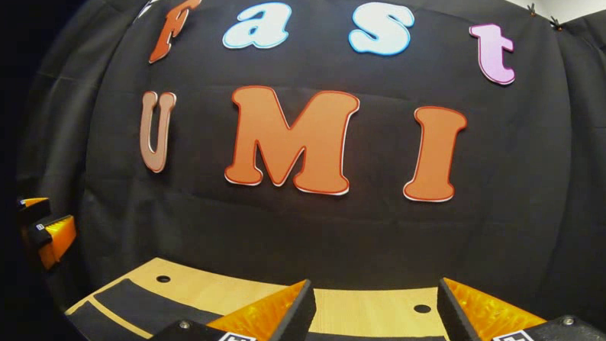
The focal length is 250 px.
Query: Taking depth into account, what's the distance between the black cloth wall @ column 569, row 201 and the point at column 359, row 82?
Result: 98.8 cm
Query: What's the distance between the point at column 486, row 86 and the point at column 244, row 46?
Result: 81.8 cm
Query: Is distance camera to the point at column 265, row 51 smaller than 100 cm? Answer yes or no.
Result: yes
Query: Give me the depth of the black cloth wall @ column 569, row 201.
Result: 51.6 cm
